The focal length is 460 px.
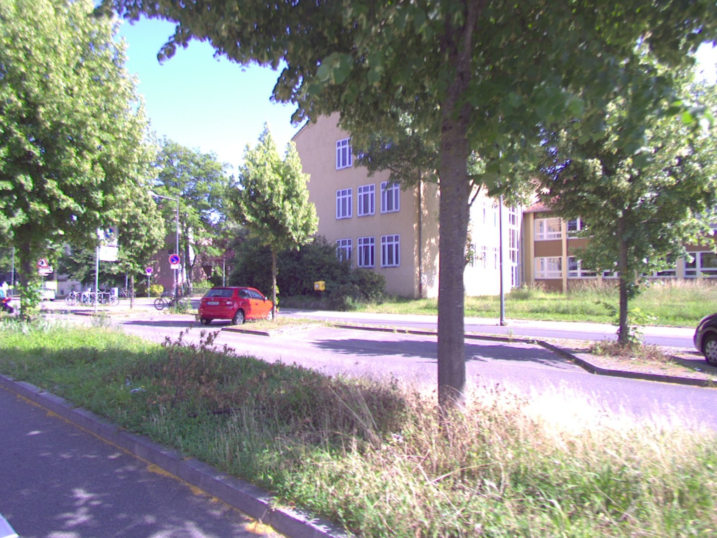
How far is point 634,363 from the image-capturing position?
8.34 meters

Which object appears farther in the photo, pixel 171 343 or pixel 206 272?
pixel 206 272

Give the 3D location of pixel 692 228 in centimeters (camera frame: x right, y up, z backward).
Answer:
(595, 70, -851)

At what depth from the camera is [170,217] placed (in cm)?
4424

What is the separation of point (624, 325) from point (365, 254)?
22990 millimetres

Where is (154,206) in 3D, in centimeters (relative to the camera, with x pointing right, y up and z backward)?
(-1104, 328, -2417)

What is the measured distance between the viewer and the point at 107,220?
11.3 m

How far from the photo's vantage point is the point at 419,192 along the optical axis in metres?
30.0

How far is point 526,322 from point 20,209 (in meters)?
16.2

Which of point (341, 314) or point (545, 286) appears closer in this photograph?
point (341, 314)

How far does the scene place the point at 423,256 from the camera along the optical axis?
30.2 m

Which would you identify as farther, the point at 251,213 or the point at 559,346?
the point at 251,213

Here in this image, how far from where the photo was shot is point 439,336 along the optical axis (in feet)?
48.3

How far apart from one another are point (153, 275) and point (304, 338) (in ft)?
147

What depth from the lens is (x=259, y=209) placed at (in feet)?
50.4

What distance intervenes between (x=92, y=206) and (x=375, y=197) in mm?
21993

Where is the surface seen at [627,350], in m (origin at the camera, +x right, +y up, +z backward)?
(5.32, -1.58, -9.40)

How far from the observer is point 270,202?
606 inches

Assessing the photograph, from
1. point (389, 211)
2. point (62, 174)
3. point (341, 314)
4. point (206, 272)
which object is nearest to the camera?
point (62, 174)

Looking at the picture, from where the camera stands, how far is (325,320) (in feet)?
61.9

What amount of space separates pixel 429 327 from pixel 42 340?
11663 mm

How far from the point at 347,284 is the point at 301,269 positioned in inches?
121

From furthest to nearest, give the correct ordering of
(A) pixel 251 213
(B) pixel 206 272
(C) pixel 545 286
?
1. (B) pixel 206 272
2. (C) pixel 545 286
3. (A) pixel 251 213
